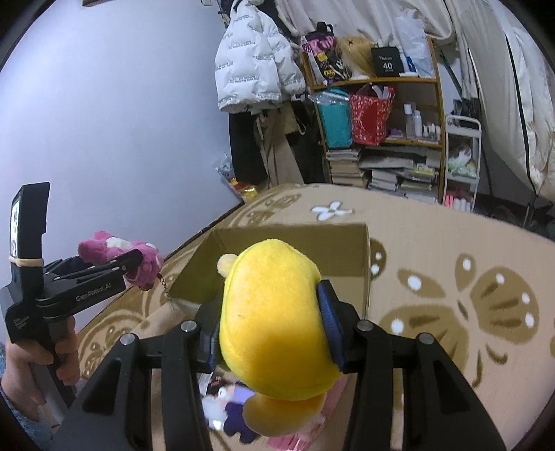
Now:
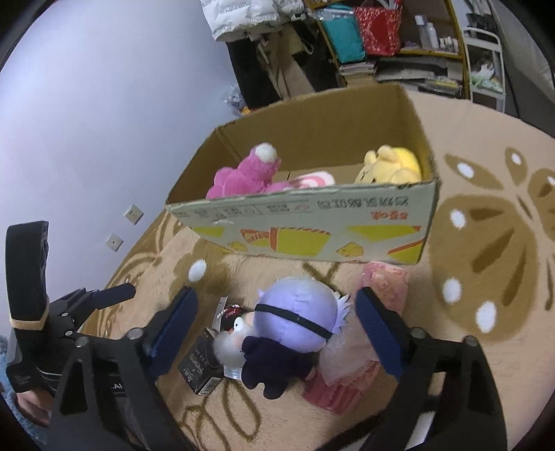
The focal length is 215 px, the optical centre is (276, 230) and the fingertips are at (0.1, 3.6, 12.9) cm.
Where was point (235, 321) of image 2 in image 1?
[219, 389]
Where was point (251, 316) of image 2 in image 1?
[233, 389]
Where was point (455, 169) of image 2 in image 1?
[405, 283]
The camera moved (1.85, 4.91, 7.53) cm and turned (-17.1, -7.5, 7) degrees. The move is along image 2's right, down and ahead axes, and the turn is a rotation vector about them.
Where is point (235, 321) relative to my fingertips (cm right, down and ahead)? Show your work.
In image 1: (219, 389)
Lens distortion: too large to triangulate
Depth ≈ 17.7 cm
Right of the camera ≈ -3.7 cm
Down from the camera ≈ 8.2 cm
From the fingertips = (right, down, depth) − fingertips = (-3.7, 8.2, 17.7) − (0.1, 3.6, 12.9) = (-3.8, 4.6, 4.8) cm
Between the fingers? no
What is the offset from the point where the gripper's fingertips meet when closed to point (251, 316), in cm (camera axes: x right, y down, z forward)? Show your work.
In image 1: (233, 389)
Lens distortion: too large to triangulate
Depth ≈ 17.1 cm
Right of the camera ≈ -2.2 cm
Down from the camera ≈ 7.4 cm
From the fingertips = (right, down, depth) − fingertips = (-2.2, 7.4, 17.1) − (0.1, 3.6, 12.9) = (-2.3, 3.8, 4.2) cm
Between the fingers? no
